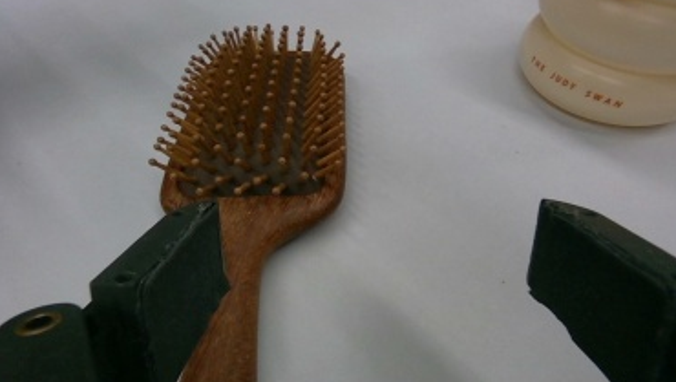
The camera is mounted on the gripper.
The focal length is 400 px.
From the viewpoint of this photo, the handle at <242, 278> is 5.8 inches away.
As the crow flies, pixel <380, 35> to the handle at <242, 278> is 8.1 inches.
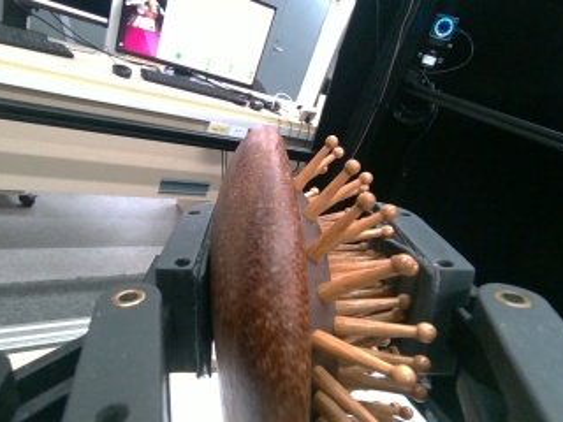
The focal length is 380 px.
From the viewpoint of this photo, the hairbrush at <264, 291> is 2.7 inches away.
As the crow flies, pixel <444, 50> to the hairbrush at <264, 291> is 57.3 inches.
